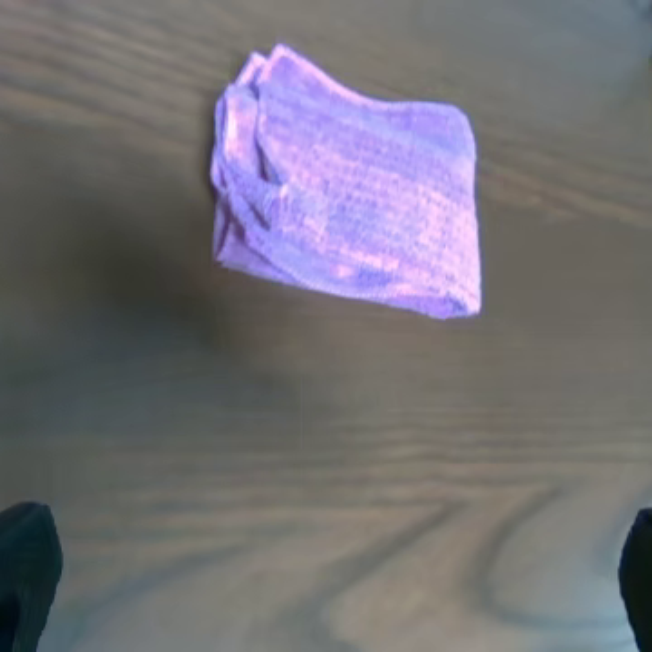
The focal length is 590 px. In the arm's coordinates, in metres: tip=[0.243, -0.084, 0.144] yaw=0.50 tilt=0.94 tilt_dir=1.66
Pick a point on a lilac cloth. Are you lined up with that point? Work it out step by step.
Lilac cloth: pixel (343, 169)
Going straight down, the gripper lands at: (130, 547)
Error right in the image ≈ 0.065 m
Error up in the image ≈ 0.166 m
Image right, in the arm's axes = (cos(yaw), sin(yaw)) = (cos(0.50), sin(0.50)) = (0.878, 0.479)
Image up, in the arm's axes = (-sin(yaw), cos(yaw)) = (-0.479, 0.878)
Move = error right × image right + error up × image up = 0.065 × (0.878, 0.479) + 0.166 × (-0.479, 0.878) = (-0.022, 0.177) m
Goal = tip + move = (0.243, -0.084) + (-0.022, 0.177) = (0.221, 0.093) m
Distance to move = √((-0.022)² + 0.177²) = 0.178 m
Lined up (within 0.02 m)? 0.178 ≥ 0.02, so no
